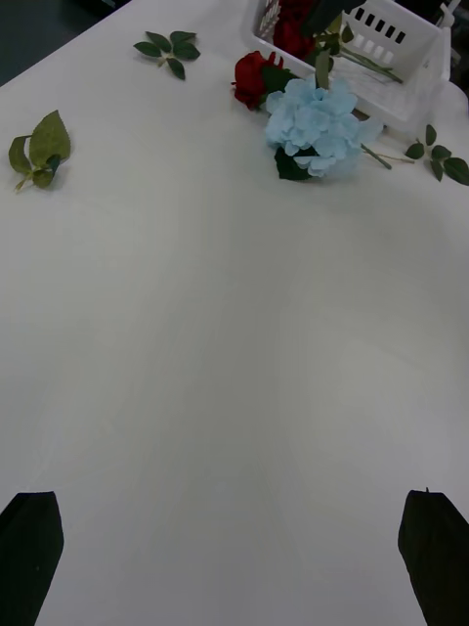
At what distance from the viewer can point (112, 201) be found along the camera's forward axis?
448 millimetres

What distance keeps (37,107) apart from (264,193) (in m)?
0.313

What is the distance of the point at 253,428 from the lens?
368 mm

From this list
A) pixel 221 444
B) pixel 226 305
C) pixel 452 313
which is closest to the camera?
pixel 221 444

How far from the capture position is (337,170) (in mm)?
602

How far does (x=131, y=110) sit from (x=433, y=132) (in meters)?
0.585

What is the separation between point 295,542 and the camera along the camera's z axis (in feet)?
1.084

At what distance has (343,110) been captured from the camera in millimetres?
539

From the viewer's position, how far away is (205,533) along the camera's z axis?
313mm

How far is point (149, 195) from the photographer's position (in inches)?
18.51

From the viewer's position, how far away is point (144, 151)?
50.5 centimetres

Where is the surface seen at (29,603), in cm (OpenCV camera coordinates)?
(-4.6, 6.6, 8.6)

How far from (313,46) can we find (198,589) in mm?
852

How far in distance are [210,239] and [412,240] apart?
0.333 meters

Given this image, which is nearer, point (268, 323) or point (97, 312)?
point (97, 312)

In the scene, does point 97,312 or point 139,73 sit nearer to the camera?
point 97,312

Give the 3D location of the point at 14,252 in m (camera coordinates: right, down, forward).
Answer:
(-0.218, -0.060, 0.379)

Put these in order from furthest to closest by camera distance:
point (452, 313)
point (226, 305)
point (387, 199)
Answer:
1. point (387, 199)
2. point (452, 313)
3. point (226, 305)

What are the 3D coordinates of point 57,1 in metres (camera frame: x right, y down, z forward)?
(-0.876, -1.560, 1.895)

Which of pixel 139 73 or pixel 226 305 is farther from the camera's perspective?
pixel 139 73

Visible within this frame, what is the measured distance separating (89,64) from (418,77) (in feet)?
2.135

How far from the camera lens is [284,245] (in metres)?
0.500

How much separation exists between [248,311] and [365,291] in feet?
0.576
